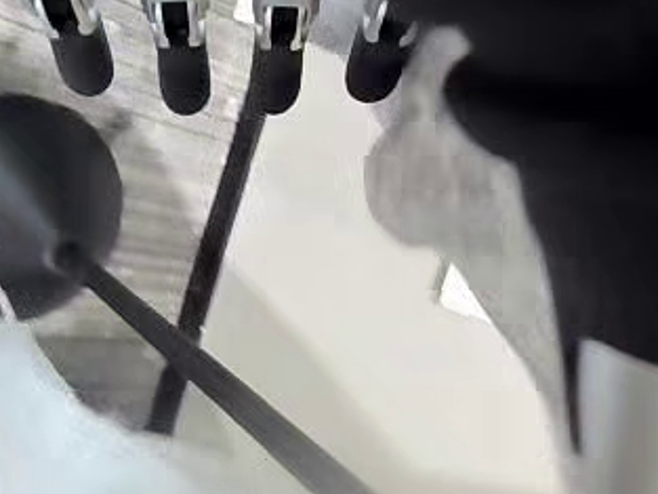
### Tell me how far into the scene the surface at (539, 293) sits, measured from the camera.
0.126 meters.

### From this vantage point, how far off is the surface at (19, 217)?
0.617 meters.

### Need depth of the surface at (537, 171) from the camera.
0.070 meters.

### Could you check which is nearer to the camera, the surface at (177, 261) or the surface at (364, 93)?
The surface at (364, 93).

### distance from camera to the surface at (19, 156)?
0.625 meters.

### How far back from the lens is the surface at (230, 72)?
0.828 meters.

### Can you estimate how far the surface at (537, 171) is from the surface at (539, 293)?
0.060 meters.

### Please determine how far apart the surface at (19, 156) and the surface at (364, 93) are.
0.555 meters.

